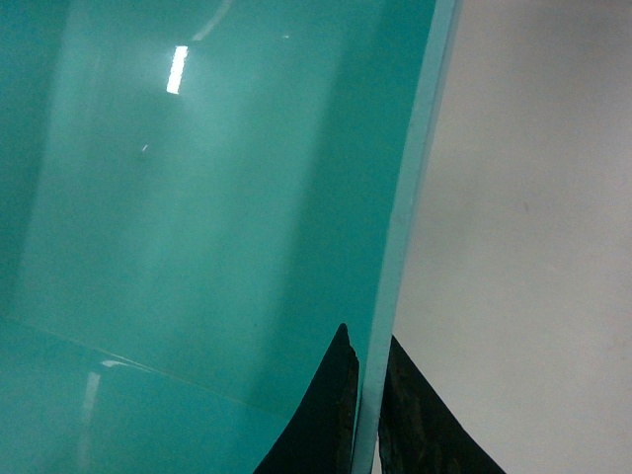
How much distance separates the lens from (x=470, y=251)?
0.267m

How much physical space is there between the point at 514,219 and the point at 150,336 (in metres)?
0.237

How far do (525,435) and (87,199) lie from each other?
0.918 feet

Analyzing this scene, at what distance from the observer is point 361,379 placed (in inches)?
3.42

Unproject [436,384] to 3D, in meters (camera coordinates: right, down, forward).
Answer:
(0.068, 0.084, 0.242)

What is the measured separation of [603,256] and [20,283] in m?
0.347

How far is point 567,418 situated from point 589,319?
0.197ft

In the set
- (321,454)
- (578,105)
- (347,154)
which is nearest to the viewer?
(321,454)

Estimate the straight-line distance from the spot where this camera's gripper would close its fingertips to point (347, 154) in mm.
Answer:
111

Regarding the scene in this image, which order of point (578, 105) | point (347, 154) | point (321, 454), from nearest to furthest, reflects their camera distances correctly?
point (321, 454) → point (347, 154) → point (578, 105)

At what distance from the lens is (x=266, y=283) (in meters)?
0.196

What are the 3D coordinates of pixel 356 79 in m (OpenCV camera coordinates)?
(0.016, -0.080, 0.192)

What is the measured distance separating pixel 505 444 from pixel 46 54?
336 mm

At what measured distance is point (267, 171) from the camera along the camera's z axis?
0.201m

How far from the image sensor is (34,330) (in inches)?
8.64

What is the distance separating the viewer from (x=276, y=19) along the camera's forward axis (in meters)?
0.200

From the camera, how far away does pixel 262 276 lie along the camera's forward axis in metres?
0.197

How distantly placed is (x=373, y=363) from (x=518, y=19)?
0.948 feet

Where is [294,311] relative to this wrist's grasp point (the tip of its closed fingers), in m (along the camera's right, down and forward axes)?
(-0.023, 0.009, 0.089)

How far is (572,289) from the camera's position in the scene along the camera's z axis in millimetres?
249

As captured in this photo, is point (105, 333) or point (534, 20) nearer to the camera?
point (105, 333)

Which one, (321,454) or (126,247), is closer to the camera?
(321,454)

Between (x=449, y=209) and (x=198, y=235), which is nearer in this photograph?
(x=198, y=235)

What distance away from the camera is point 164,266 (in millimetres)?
208

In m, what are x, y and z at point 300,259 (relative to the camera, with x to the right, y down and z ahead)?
(-0.011, 0.007, 0.193)

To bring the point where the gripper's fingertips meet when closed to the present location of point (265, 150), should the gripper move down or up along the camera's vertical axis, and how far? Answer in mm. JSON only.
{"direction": "up", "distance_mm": 71}

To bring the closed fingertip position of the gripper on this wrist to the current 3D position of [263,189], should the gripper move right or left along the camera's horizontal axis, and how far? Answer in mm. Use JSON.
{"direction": "left", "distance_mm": 40}
